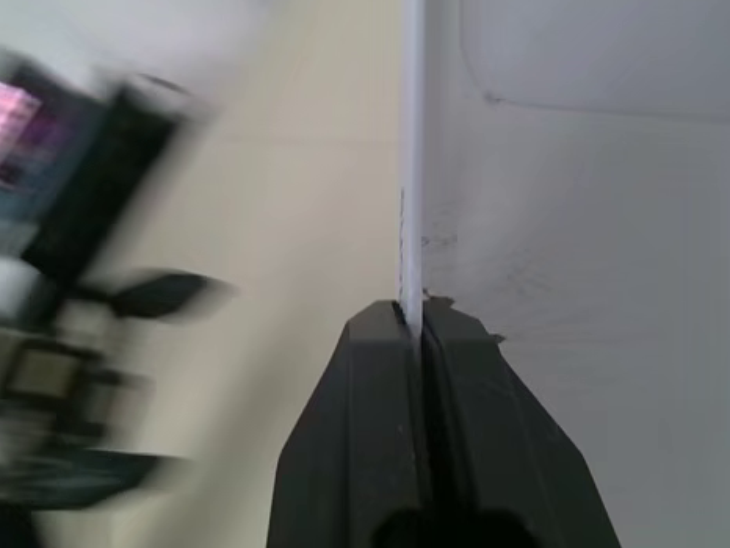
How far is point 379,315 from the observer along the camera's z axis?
3.54 inches

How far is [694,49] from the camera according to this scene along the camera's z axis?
0.13 m

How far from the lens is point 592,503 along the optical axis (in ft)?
0.20

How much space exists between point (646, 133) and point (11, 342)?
0.745ft

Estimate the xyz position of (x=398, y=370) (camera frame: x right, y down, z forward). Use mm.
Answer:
(4, 11, 73)

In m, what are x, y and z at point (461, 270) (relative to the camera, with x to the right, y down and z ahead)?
(0.017, -0.001, 0.110)

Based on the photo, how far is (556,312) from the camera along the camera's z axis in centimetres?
11.2

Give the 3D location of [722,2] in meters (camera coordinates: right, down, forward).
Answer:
(0.078, -0.059, 0.135)

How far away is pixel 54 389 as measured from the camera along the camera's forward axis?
243 millimetres

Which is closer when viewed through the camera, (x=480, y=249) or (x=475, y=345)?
(x=475, y=345)

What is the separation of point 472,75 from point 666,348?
6.3cm

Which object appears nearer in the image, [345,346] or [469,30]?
[345,346]

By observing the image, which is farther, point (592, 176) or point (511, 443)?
point (592, 176)

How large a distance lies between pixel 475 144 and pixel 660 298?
0.147 feet

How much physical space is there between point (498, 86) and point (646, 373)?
0.06 m

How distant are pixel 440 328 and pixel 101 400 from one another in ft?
0.70

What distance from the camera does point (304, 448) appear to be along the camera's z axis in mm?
66

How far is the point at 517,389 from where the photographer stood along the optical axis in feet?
0.23

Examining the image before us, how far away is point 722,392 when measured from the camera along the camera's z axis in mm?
112

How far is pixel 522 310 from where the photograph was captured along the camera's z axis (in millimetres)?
110
